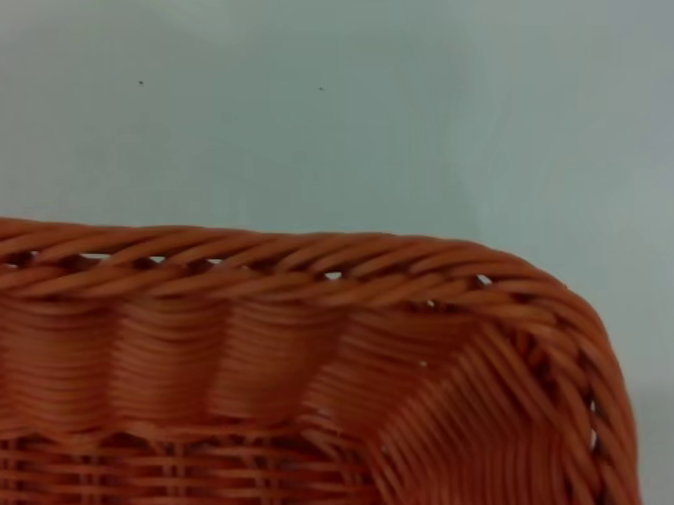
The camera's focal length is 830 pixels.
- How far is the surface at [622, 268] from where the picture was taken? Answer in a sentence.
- By my estimate, the surface at [622, 268] is 29.7 cm from the camera.
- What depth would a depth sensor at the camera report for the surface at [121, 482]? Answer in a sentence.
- Along the camera's viewing axis, the surface at [121, 482] is 23.6 cm out.
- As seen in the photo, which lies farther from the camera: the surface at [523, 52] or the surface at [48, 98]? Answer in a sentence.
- Looking at the surface at [523, 52] and the surface at [48, 98], the one further back is the surface at [523, 52].
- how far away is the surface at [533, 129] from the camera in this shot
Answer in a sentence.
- The camera's distance to the surface at [533, 129] comes out to 30.3 cm.
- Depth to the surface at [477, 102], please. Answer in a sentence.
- Relative to the camera, the surface at [477, 102] sits at a depth of 30.0 cm.
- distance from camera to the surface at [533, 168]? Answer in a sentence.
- The surface at [533, 168] sits 29.9 cm from the camera.
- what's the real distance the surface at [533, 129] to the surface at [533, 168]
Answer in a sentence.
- Taking depth into account, the surface at [533, 129] and the surface at [533, 168] are 1.5 cm apart.
